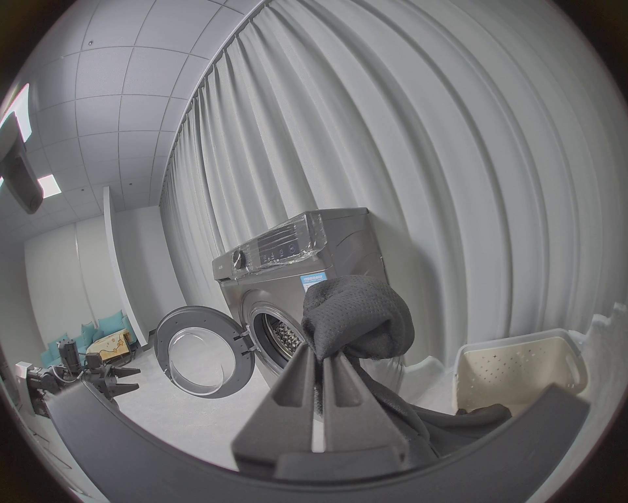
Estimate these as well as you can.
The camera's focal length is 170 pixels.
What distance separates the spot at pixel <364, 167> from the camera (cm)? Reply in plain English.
The spot at pixel <364, 167> is at a depth of 64.7 cm.

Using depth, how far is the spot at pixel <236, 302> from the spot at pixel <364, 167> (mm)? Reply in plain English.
Between the spot at pixel <236, 302> and the spot at pixel <364, 167>, the distance is 766 mm.

